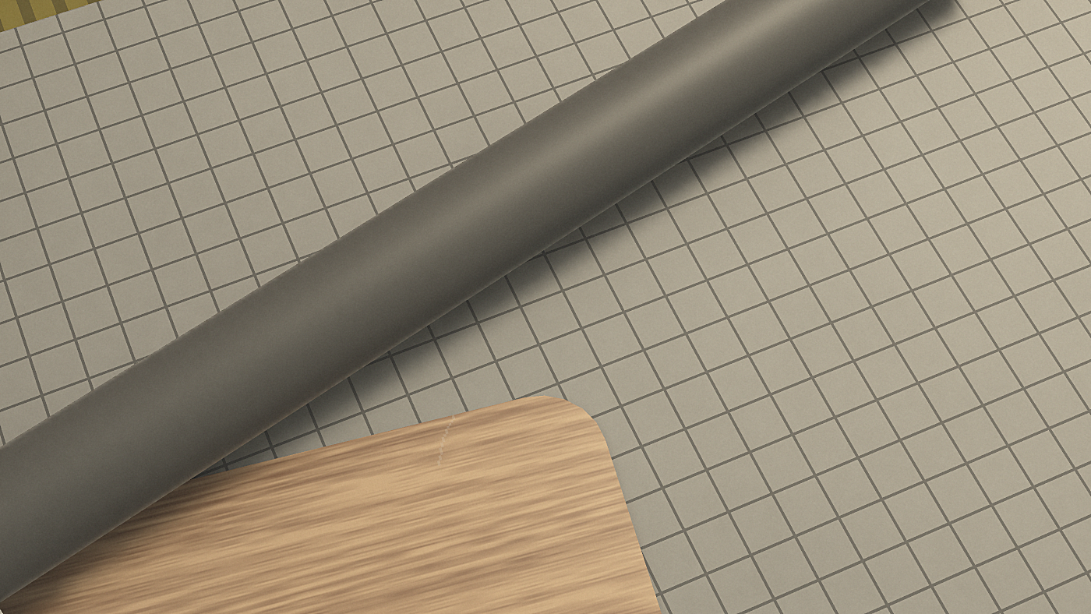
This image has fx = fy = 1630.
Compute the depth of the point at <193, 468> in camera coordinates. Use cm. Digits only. 32
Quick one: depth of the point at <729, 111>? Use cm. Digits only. 35
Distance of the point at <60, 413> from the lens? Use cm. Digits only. 31
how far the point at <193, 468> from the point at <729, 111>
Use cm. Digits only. 14
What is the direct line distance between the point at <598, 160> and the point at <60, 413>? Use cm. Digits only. 12
